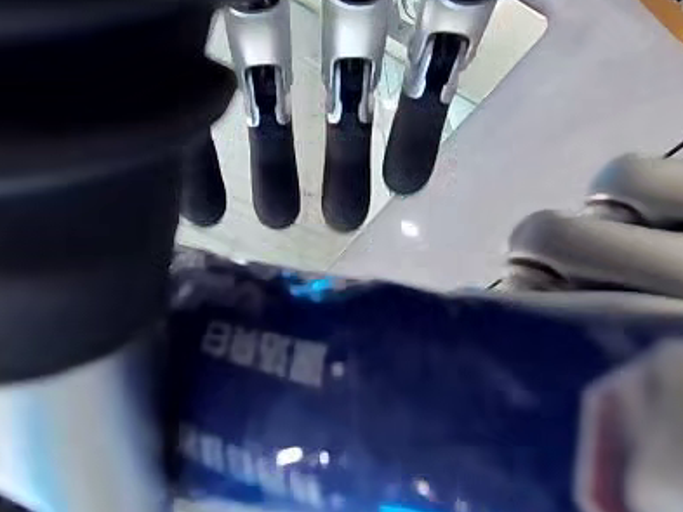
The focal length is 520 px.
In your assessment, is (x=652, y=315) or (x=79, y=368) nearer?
(x=79, y=368)

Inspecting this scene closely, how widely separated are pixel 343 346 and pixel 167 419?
0.094 feet

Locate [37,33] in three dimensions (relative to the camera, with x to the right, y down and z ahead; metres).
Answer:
(-0.030, -0.022, 0.047)

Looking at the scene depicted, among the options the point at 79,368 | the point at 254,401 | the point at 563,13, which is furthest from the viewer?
the point at 563,13

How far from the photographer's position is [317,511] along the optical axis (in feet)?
0.258

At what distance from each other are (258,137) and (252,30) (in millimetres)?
34

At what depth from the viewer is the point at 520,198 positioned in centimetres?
62.6

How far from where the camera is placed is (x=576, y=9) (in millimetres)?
449

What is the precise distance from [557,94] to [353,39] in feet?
1.471

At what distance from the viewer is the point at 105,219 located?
5.4 cm

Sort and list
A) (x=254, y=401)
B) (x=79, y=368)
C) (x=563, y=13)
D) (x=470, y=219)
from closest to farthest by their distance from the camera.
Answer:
(x=79, y=368), (x=254, y=401), (x=563, y=13), (x=470, y=219)

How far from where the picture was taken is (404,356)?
0.084 m

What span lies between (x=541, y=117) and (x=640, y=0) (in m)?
0.123

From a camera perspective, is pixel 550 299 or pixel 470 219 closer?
pixel 550 299

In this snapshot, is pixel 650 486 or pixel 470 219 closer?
pixel 650 486

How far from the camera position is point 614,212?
12.2cm

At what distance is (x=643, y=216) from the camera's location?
0.119 m

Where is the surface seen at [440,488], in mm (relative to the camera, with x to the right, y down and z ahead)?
(13, 32, 77)

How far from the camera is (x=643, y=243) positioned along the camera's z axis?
10.8 centimetres

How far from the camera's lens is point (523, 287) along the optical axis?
114 millimetres

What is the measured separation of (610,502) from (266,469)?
46 millimetres

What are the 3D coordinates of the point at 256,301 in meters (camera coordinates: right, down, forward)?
(-0.014, 0.007, 0.087)
